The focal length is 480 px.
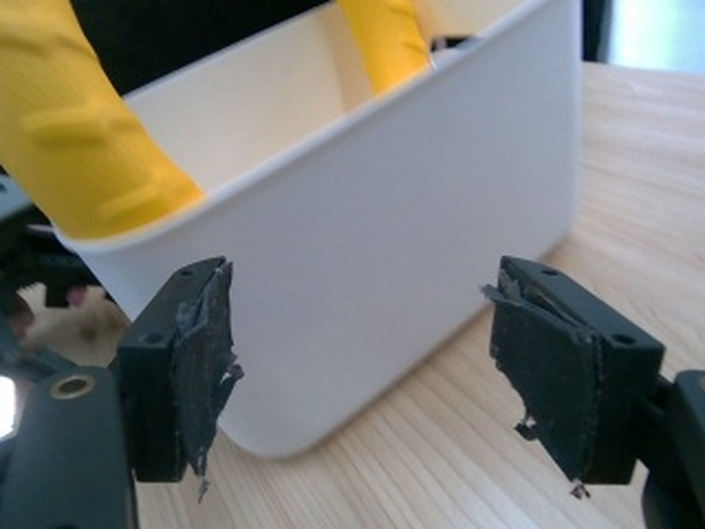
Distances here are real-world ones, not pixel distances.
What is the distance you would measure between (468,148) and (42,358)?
270mm

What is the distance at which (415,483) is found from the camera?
0.691 feet

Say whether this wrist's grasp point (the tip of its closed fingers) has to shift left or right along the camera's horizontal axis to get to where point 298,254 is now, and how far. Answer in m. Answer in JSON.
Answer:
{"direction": "left", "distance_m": 0.022}

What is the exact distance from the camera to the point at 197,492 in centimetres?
23.2

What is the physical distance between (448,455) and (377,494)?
0.036 meters

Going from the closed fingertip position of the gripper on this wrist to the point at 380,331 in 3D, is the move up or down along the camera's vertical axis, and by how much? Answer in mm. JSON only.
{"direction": "down", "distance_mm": 23}

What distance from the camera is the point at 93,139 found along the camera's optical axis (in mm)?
172

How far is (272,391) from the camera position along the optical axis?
8.01 inches

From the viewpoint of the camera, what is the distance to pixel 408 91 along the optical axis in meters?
0.185

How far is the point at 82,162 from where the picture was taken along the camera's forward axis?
17.3 centimetres

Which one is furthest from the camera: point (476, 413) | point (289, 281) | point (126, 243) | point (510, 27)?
point (476, 413)

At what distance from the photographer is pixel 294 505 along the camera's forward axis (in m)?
0.215

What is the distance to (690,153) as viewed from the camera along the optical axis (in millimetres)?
345

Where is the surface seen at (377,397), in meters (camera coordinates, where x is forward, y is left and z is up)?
(0.250, -0.013, -0.069)

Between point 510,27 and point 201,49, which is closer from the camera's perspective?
point 510,27

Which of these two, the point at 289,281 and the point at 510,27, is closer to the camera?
the point at 289,281

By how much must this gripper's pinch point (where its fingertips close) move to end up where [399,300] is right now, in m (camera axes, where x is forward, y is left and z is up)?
(0.113, -0.021, -0.008)

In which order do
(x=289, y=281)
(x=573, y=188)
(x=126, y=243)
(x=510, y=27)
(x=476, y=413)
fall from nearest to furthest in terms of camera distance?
(x=126, y=243) < (x=289, y=281) < (x=510, y=27) < (x=476, y=413) < (x=573, y=188)

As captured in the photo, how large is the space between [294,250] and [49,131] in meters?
0.099

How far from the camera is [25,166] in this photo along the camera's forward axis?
171 mm

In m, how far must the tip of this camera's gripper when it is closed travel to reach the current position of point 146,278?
0.086

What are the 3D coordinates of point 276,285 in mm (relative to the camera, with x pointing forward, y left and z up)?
(182, 29, -8)

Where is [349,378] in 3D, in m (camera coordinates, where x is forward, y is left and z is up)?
(0.225, 0.002, -0.053)

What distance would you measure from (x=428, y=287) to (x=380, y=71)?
154mm

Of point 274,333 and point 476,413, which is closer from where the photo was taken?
point 274,333

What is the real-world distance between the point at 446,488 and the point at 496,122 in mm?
163

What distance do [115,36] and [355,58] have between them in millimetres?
1008
